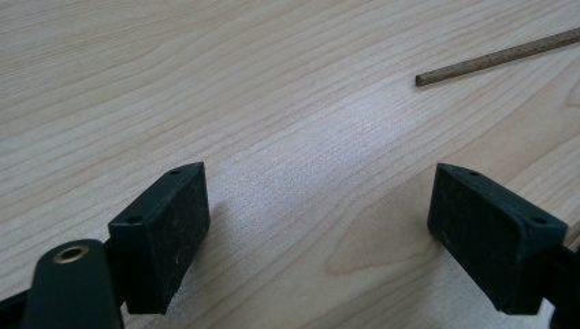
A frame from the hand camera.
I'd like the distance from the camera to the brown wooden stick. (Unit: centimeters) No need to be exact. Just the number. 14
